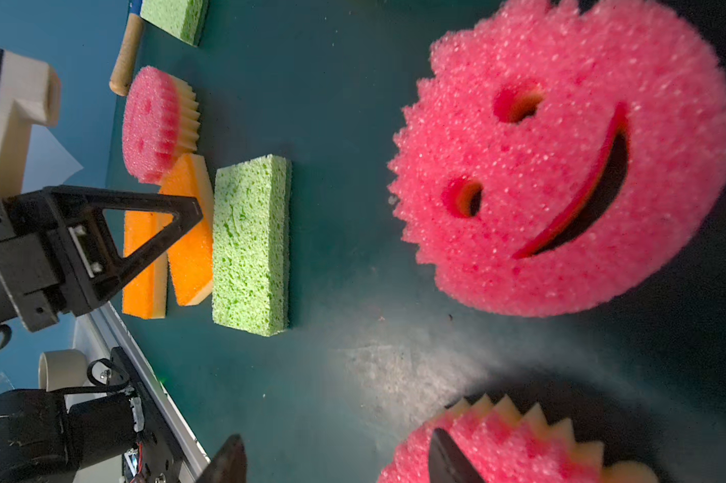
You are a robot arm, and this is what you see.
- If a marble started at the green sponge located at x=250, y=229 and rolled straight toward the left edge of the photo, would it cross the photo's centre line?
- no
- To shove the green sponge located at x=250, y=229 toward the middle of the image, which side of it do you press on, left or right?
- left
